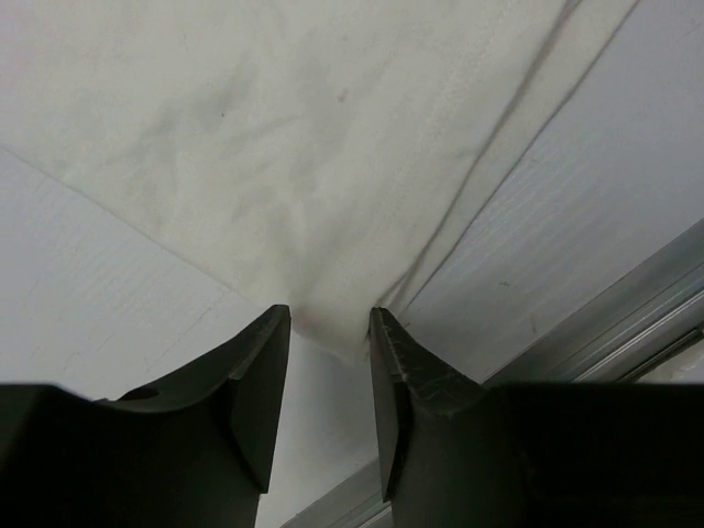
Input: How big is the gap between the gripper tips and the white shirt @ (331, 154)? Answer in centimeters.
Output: Roughly 5.8 cm.
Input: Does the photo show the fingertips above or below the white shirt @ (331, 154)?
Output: Below.
